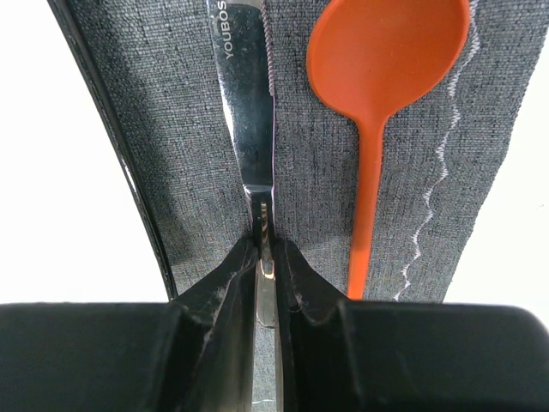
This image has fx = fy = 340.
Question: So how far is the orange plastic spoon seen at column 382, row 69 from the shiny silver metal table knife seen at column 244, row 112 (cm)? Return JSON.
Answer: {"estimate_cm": 4.3}

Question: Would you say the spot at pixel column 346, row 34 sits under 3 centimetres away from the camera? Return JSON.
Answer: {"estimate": false}

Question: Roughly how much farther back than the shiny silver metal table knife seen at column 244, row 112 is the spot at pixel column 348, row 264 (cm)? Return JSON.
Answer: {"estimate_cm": 5.1}

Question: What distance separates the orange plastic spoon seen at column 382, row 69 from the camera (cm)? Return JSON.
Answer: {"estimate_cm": 9.3}

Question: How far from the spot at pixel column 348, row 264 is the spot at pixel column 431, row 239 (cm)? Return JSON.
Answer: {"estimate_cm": 3.8}

